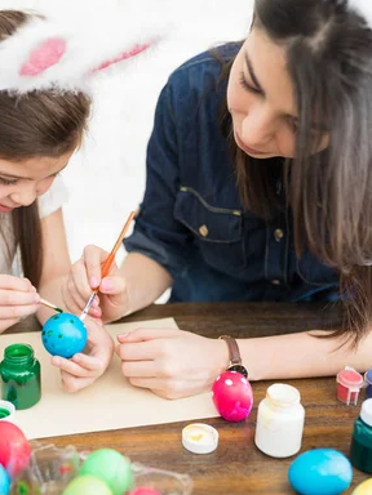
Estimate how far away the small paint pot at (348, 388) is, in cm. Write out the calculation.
Opposite edges: (349, 367), (349, 405)
Actual size ~ 5.1 cm
Size in the image = 405 - 367 = 38 px
Focal length ~ 740 px
Distance from the camera = focal length * actual size / size in the image = 740 * 5.1 / 38 = 99.3 cm
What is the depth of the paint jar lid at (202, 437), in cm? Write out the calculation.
Opposite edges: (181, 439), (219, 439)
Actual size ~ 4.6 cm
Size in the image = 219 - 181 = 38 px
Distance from the camera = focal length * actual size / size in the image = 740 * 4.6 / 38 = 89.6 cm
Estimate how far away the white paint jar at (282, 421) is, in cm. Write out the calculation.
Opposite edges: (284, 383), (276, 458)
Actual size ~ 8.9 cm
Size in the image = sqrt((284 - 276)**2 + (458 - 383)**2) = 75 px
Distance from the camera = focal length * actual size / size in the image = 740 * 8.9 / 75 = 87.8 cm
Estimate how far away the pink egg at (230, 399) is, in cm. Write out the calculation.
Opposite edges: (232, 371), (233, 422)
Actual size ~ 6.5 cm
Size in the image = sqrt((233 - 232)**2 + (422 - 371)**2) = 51 px
Distance from the camera = focal length * actual size / size in the image = 740 * 6.5 / 51 = 94.3 cm
